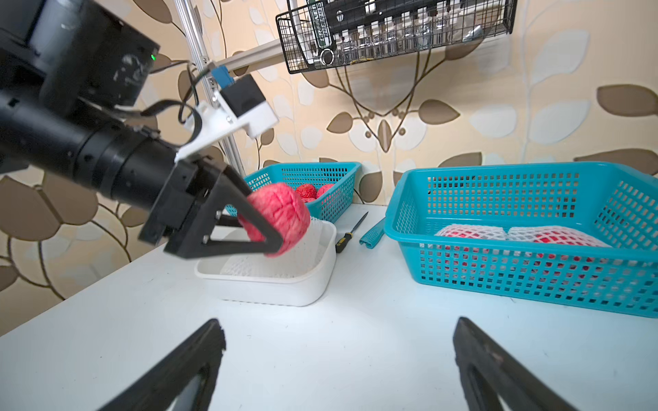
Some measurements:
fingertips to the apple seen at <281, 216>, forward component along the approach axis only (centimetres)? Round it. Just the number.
15
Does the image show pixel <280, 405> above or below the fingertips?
below
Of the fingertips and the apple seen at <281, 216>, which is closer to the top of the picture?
the apple seen at <281, 216>
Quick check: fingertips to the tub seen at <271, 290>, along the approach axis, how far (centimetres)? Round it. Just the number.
20
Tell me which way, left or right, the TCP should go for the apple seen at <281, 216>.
left
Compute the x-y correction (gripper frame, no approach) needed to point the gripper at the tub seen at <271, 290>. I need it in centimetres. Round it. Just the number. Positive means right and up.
-10, -19
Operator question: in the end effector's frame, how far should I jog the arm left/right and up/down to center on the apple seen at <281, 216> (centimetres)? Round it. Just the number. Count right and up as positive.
-6, -4
